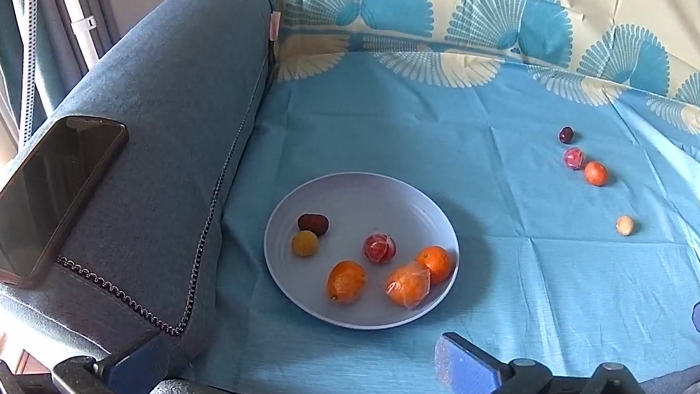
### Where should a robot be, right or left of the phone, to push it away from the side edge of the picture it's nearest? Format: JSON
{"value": "left"}

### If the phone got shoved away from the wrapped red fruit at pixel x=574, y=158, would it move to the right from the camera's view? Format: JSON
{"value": "no"}

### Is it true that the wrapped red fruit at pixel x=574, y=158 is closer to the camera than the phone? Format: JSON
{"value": "no"}

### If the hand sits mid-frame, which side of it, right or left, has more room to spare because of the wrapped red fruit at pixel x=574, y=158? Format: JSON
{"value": "left"}

